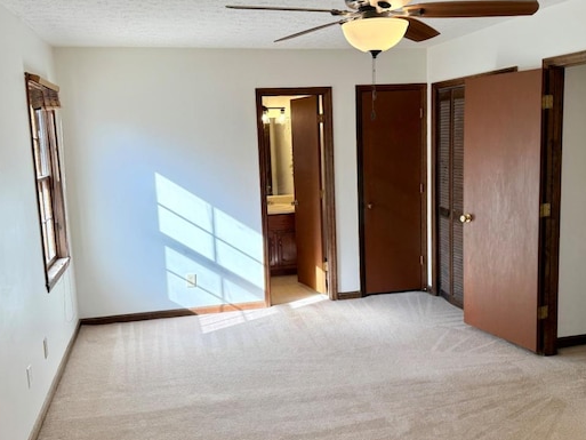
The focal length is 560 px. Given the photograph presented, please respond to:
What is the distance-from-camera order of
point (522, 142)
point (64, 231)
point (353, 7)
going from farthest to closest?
point (64, 231), point (522, 142), point (353, 7)

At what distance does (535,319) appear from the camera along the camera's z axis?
378cm

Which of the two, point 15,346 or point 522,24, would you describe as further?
point 522,24

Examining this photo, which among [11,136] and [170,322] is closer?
[11,136]

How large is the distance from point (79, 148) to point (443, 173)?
3.16 meters

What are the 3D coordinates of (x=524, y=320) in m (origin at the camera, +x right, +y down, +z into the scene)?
(1.61, 0.70, 3.87)

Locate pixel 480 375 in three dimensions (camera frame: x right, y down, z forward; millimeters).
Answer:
(1189, 986, 3531)

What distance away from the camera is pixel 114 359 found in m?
4.04

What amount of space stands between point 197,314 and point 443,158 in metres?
2.63

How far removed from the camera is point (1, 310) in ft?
8.29

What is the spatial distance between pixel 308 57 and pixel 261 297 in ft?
7.28

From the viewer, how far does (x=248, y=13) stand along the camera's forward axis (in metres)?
3.40

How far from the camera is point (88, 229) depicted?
474 centimetres

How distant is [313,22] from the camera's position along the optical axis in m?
3.73

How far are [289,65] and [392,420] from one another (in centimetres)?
317

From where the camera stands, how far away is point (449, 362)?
12.3 feet

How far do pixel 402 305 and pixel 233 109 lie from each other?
2.32 meters

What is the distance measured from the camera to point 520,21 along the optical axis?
12.6 feet

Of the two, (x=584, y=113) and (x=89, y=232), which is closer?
(x=584, y=113)

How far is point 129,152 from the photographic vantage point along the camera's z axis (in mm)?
4723

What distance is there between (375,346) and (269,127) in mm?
3453

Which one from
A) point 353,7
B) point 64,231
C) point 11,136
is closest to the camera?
point 353,7

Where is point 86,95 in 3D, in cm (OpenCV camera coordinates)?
(-169, -102, 459)
